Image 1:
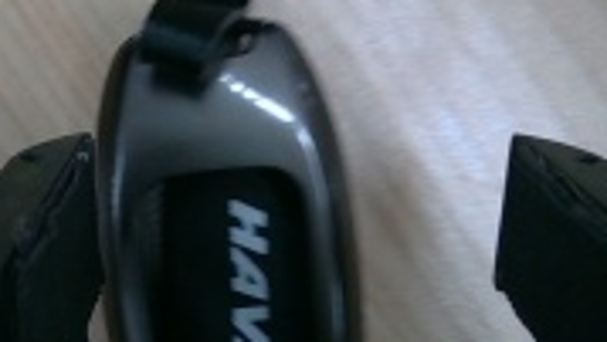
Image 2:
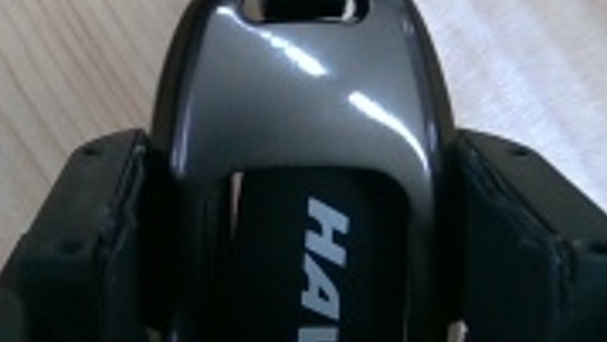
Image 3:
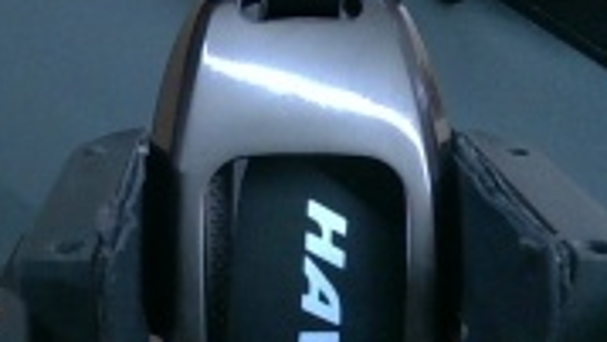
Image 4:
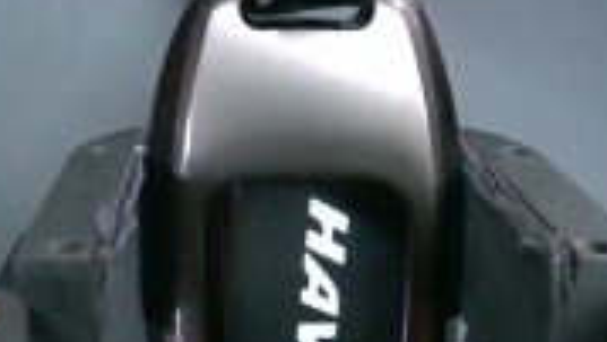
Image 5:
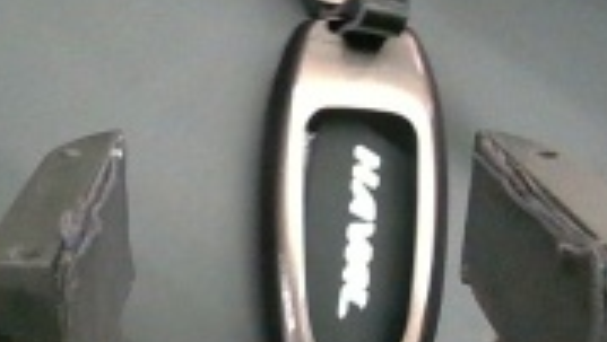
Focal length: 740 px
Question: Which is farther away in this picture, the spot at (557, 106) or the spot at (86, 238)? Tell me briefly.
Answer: The spot at (557, 106), by depth.

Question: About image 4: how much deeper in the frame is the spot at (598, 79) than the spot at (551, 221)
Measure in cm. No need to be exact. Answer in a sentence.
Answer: That's about 7 cm.

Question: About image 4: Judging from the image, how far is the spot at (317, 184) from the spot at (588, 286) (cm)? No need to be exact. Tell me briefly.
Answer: Close to 3 cm.

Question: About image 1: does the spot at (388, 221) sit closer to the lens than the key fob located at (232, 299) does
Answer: No

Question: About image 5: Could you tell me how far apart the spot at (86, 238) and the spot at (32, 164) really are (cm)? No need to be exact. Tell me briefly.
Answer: About 10 cm.

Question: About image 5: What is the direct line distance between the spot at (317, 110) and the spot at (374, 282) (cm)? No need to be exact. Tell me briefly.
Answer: About 4 cm apart.

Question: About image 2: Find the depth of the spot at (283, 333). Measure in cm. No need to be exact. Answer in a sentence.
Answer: I'd say 9 cm.

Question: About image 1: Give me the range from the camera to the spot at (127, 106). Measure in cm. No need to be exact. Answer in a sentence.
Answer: That's 11 cm.

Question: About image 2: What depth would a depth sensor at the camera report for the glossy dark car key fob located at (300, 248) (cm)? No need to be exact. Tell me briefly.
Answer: Depth: 9 cm.

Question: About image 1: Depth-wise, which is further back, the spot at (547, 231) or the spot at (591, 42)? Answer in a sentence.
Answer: I think the spot at (591, 42).

